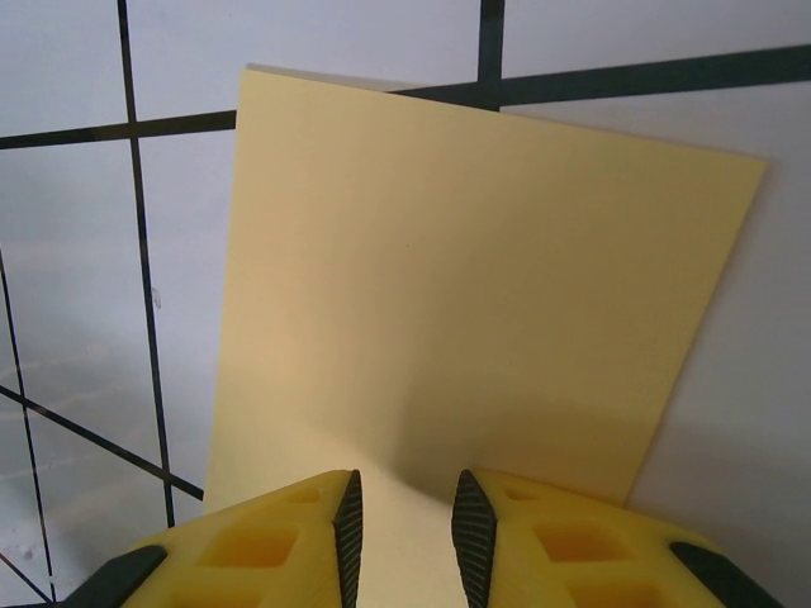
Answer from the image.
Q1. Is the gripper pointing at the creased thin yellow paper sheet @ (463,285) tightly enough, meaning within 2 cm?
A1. nope

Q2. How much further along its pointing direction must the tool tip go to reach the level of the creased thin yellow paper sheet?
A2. ~1 cm

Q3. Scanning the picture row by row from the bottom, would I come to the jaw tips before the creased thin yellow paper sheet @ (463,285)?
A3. yep

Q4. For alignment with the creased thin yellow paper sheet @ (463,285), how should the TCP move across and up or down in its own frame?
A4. right: 1 cm and up: 4 cm

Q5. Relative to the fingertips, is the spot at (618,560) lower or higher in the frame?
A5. lower

